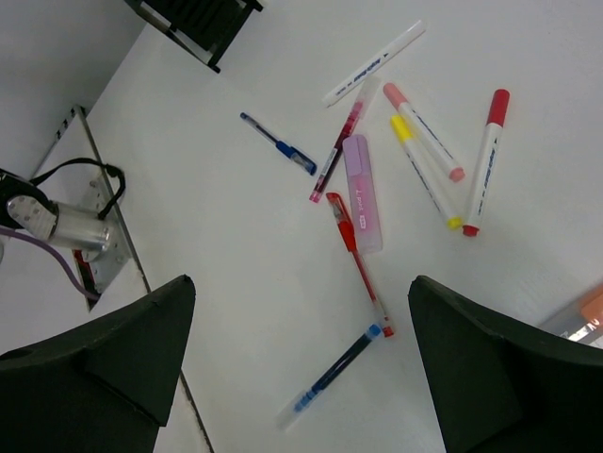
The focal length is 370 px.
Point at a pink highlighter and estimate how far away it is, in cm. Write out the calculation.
Position in the image: (363, 194)
Edge pixels: (352, 135), (371, 252)
Apparent size = sqrt((371 - 352)**2 + (252 - 135)**2) = 119 px
True size ~ 11.6 cm
Distance from the camera = focal length * true size / apparent size = 370 * 11.6 / 119 = 36.1 cm
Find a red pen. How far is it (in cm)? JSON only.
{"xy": [360, 260], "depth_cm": 34.3}
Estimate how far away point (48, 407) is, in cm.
6.5
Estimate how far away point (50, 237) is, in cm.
51.5
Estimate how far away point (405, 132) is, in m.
0.339
